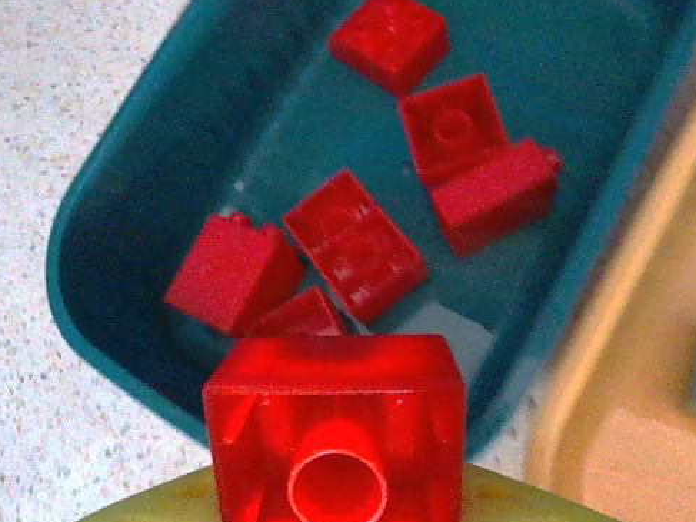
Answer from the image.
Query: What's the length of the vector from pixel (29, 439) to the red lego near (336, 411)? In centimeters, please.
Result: 23.6 centimeters.
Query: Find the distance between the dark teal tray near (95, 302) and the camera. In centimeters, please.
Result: 19.4 centimeters.
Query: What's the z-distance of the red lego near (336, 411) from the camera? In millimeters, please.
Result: 63 millimeters.
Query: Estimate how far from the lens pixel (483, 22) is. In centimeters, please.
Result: 24.7 centimeters.
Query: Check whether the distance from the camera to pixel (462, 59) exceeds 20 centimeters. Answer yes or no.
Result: Yes.
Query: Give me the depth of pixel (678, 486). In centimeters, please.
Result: 16.8 centimeters.
